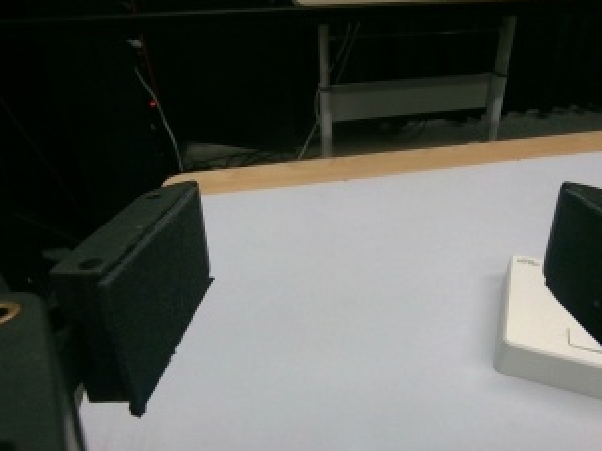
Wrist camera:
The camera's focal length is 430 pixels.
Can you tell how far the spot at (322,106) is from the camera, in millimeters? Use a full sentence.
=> The depth of the spot at (322,106) is 1893 mm.
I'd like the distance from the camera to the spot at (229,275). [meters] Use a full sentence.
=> From the viewpoint of this photo, the spot at (229,275) is 0.344 m away.
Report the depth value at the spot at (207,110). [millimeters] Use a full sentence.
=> Measured from the camera, the spot at (207,110) is 2147 mm away.
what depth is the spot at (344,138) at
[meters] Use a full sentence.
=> The spot at (344,138) lies at roughly 2.428 m from the camera.
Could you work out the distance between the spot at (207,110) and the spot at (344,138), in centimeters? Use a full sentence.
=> The estimated distance from the spot at (344,138) to the spot at (207,110) is 75.5 cm.
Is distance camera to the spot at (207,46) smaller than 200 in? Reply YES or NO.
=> YES.
